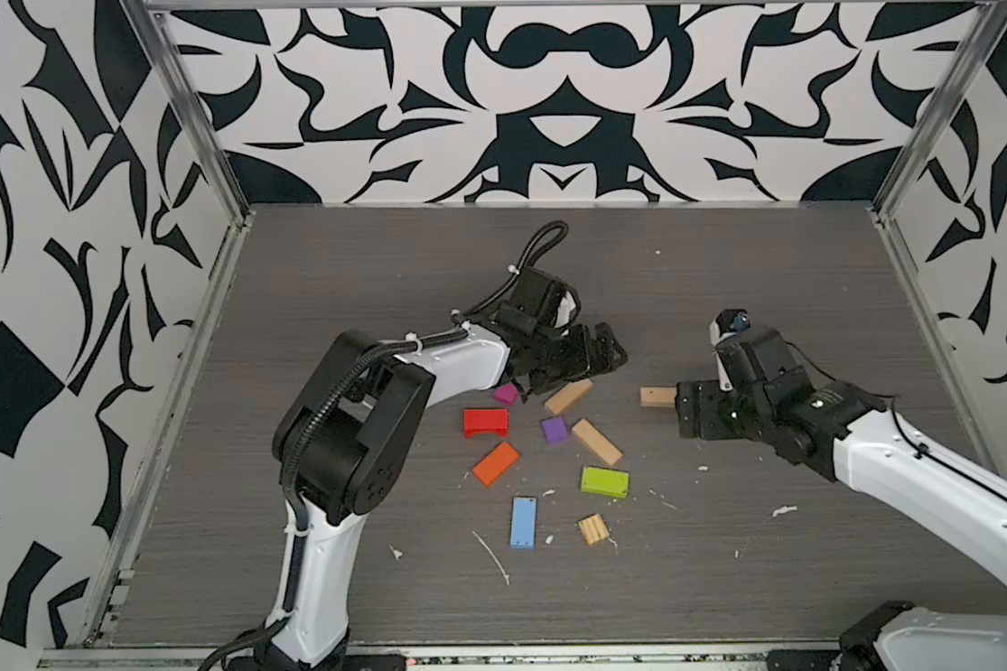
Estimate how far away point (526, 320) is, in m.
0.812
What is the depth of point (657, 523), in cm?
88.4
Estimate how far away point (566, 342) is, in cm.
89.8
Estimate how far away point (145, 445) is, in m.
0.995
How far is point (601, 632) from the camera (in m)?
0.800
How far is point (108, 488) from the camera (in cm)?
91.0
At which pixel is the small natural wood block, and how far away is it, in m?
(594, 528), 0.860 m
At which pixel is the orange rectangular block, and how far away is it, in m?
(503, 456), 0.922 m
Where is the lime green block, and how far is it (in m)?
(598, 480), 0.900 m
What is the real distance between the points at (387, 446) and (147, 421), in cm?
67.0
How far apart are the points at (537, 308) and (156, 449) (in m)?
0.619
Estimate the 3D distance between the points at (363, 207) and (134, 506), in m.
0.591
